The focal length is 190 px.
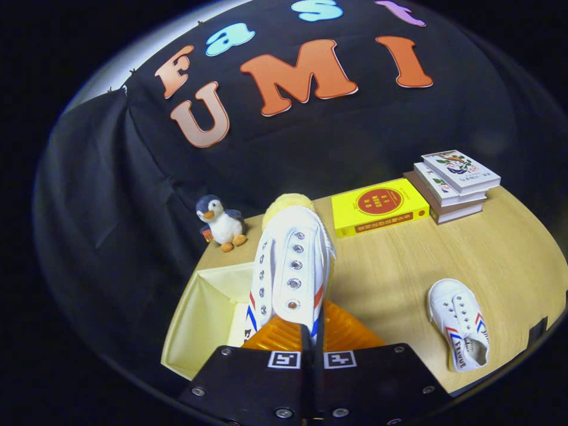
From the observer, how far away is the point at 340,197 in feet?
1.963

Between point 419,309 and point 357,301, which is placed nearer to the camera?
point 419,309

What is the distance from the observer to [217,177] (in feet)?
2.880

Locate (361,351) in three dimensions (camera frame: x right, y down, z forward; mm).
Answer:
(30, 68, 57)

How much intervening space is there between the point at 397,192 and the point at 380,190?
0.055 metres

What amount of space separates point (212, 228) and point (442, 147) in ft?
3.086

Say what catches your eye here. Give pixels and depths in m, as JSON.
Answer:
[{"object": "white canvas shoe", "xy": [289, 269], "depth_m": 0.130}, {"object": "yellow book", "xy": [380, 207], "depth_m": 0.476}, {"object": "wooden table", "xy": [460, 254], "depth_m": 0.278}, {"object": "open cream storage box", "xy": [205, 313], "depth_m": 0.342}, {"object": "plush penguin", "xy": [220, 222], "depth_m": 0.650}]

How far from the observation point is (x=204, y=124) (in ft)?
2.338

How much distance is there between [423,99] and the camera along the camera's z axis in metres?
0.439

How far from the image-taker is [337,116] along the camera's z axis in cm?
58.8

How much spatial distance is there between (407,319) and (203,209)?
2.132 feet

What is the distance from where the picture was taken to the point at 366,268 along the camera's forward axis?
0.381 m

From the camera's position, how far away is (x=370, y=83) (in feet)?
1.549

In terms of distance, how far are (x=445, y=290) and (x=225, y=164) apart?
2.959 feet

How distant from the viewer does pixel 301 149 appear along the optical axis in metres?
0.705

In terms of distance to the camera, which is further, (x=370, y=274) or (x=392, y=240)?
(x=392, y=240)

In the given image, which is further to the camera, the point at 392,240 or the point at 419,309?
the point at 392,240

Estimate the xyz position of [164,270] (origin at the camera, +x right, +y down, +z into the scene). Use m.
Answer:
(-0.694, 0.354, 0.911)
